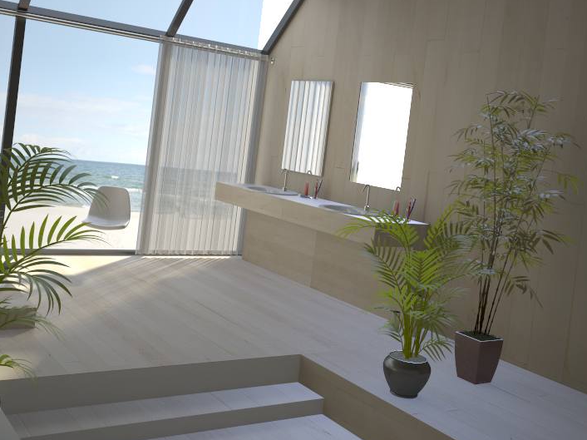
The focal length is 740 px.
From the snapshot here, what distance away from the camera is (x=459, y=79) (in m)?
5.37

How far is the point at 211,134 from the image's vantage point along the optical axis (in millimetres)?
7203

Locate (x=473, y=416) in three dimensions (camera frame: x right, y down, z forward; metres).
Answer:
(0.93, 1.00, 3.90)

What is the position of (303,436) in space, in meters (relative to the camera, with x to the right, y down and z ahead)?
(0.06, 1.15, 4.06)

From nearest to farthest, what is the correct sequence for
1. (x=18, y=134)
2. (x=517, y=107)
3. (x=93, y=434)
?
1. (x=93, y=434)
2. (x=517, y=107)
3. (x=18, y=134)

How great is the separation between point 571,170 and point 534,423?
1.60 meters

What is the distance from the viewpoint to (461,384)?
14.4 feet

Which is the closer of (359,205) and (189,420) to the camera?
(189,420)

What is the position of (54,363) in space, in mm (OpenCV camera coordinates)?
(-1243, 743, 3909)

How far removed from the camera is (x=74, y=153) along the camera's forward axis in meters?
16.5

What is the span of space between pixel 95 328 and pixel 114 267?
6.15 ft

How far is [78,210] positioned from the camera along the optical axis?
1678cm

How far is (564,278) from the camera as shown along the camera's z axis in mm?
4638

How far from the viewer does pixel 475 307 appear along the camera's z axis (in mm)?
5228

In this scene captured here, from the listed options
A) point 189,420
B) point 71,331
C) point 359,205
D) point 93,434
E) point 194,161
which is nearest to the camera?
point 93,434

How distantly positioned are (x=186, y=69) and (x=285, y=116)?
1070 millimetres

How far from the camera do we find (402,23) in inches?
232

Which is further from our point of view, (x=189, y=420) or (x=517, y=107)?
(x=517, y=107)

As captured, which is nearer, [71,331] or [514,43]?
[71,331]

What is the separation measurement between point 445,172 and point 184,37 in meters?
3.03

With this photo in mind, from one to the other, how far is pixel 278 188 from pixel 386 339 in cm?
254

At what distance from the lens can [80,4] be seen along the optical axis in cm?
1606

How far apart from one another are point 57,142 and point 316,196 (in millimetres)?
11284
